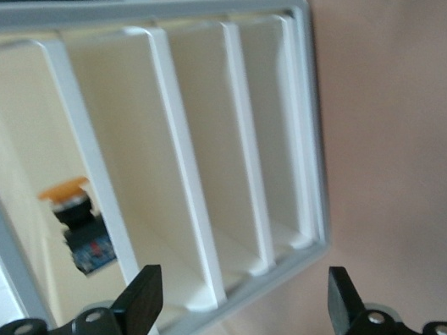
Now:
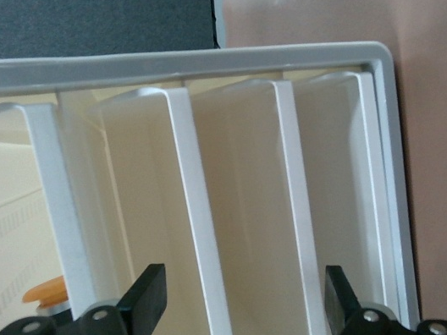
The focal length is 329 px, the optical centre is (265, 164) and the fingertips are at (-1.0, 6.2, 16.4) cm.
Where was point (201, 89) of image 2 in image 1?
[166, 28]
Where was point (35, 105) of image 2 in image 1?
[48, 41]
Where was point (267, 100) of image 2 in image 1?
[219, 39]
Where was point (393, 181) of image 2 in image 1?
[308, 104]
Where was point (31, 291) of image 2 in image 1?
[45, 190]
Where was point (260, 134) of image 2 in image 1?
[211, 65]
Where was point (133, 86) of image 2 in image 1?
[118, 26]
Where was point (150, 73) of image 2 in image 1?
[132, 15]
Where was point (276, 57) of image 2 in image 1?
[225, 4]
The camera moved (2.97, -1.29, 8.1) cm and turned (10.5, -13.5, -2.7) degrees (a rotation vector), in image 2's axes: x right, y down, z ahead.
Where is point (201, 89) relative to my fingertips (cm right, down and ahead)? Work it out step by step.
Same point in image 1: (166, 28)
Lens distortion: small
With the camera's turn undone = (166, 28) rotated by (-10.5, 13.5, 2.7) degrees = (254, 96)
Disparity in x = 254 − 201 = 53 px
Pixels from centre = 254 − 265 = -11 px
Depth = (focal length × move right − pixels from centre × move ahead) / disparity = (329 × 2.97 − (-11) × 8.1) / 53 = (977.13 − (-89.1)) / 53 = 1066.23 / 53 = 20.1 cm
Right of the camera = (x − centre x) × depth / focal length = (201 − 265) × 20.1 / 329 = -3.9 cm
Down from the camera = (y − centre y) × depth / focal length = (89 − 164) × 20.1 / 329 = -4.6 cm
From the fingertips = (right, down, depth) − fingertips = (-3.9, -4.6, 20.1) − (-1.0, 6.2, 16.4) = (-2.9, -10.8, 3.7) cm
Between the fingers? no
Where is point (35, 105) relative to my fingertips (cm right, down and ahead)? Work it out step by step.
Same point in image 1: (48, 41)
Lens distortion: small
With the camera's turn undone = (48, 41) rotated by (-10.5, 13.5, 2.7) degrees = (157, 109)
Disparity in x = 157 − 35 = 122 px
Pixels from centre = 157 − 265 = -108 px
Depth = (focal length × move right − pixels from centre × move ahead) / disparity = (329 × 2.97 − (-108) × 8.1) / 122 = (977.13 − (-874.8)) / 122 = 1851.93 / 122 = 15.2 cm
Right of the camera ≈ -10.8 cm
Down from the camera ≈ -2.8 cm
From the fingertips = (right, down, depth) − fingertips = (-10.8, -2.8, 15.2) − (-1.0, 6.2, 16.4) = (-9.8, -9.0, -1.2) cm
Between the fingers? no
